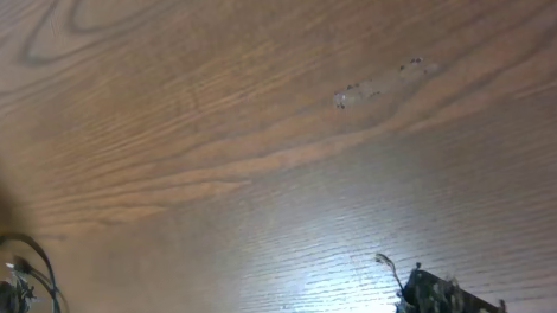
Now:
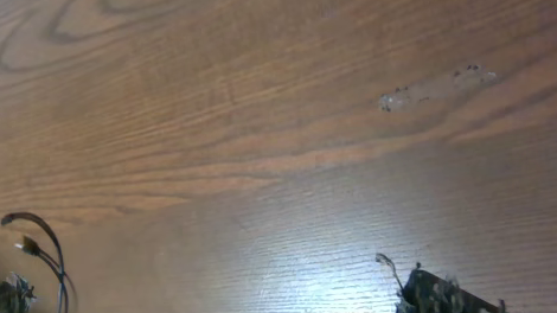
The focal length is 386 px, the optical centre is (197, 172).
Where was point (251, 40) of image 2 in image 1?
[210, 50]
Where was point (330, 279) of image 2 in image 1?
[304, 274]
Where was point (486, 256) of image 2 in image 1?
[446, 240]
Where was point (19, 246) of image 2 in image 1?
[11, 265]
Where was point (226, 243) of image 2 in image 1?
[205, 247]
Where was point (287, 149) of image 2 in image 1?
[252, 152]
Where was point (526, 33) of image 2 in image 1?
[461, 25]
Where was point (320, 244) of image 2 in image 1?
[292, 241]
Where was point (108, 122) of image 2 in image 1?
[84, 139]
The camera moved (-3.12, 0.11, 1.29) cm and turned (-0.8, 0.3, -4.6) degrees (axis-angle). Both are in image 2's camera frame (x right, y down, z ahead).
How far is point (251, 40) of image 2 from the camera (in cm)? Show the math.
Match in image 1: (210, 50)
Lens distortion: small
Without the rotation = (210, 50) rotated by (0.8, -0.3, 4.6) degrees = (218, 45)
Disparity in x = 218 - 251 = -33 px
Pixels from centre = 218 - 197 = 21 px
Depth = (focal length · move right - pixels from centre · move ahead) / disparity = (386 · (-3.12) - 21 · 1.29) / (-33) = (-1204.32 - 27.09) / (-33) = -1231.41 / (-33) = 37.3 cm
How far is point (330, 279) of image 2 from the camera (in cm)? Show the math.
Match in image 1: (304, 274)
Lens distortion: small
Without the rotation = (304, 274) rotated by (0.8, -0.3, 4.6) degrees = (293, 276)
Disparity in x = 293 - 330 = -37 px
Pixels from centre = 293 - 197 = 96 px
Depth = (focal length · move right - pixels from centre · move ahead) / disparity = (386 · (-3.12) - 96 · 1.29) / (-37) = (-1204.32 - 123.84) / (-37) = -1328.16 / (-37) = 35.9 cm
